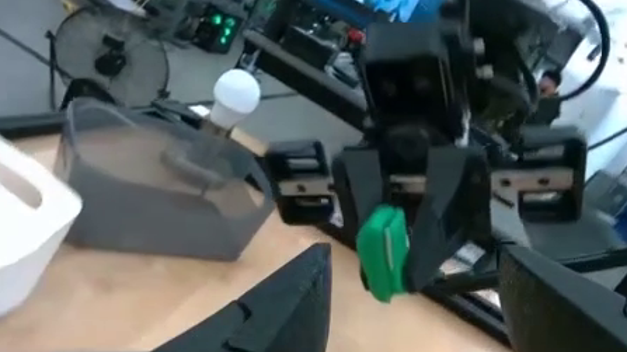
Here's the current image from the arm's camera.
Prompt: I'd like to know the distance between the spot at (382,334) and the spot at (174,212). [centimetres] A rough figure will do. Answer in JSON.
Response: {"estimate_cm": 27}

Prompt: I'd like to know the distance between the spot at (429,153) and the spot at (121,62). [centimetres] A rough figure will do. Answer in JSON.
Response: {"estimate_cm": 245}

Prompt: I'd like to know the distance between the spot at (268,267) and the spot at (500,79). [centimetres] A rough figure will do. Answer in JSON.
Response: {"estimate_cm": 34}

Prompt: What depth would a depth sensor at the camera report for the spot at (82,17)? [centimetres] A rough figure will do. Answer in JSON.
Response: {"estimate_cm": 239}

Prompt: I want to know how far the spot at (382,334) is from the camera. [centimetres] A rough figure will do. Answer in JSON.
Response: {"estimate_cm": 51}

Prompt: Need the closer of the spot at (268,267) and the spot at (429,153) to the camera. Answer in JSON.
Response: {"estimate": "spot at (429,153)"}

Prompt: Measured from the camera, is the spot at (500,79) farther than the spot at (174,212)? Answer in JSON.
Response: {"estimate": false}

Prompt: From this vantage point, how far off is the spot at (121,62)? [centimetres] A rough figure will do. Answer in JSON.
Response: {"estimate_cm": 239}

